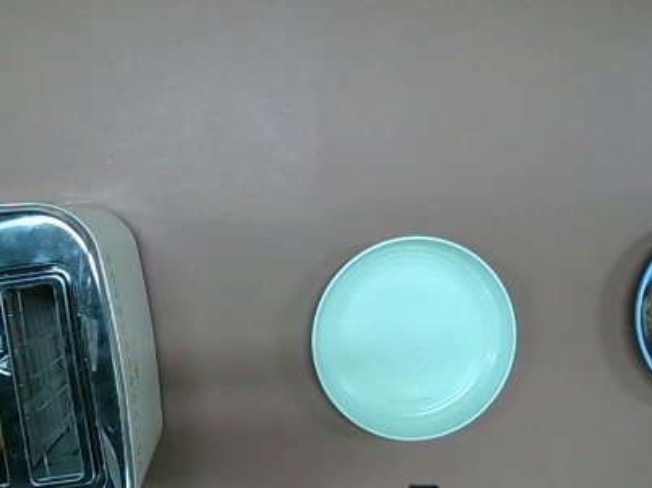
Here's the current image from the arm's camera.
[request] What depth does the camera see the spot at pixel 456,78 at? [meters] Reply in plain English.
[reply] Looking through the camera, the spot at pixel 456,78 is about 0.629 metres away.
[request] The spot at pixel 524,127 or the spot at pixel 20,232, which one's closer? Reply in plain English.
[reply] Between the spot at pixel 20,232 and the spot at pixel 524,127, the one that comes first in depth is the spot at pixel 20,232.
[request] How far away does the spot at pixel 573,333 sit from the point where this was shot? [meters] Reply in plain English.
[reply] The spot at pixel 573,333 sits 0.656 metres from the camera.
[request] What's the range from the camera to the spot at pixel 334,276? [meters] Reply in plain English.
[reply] The camera is separated from the spot at pixel 334,276 by 0.598 metres.
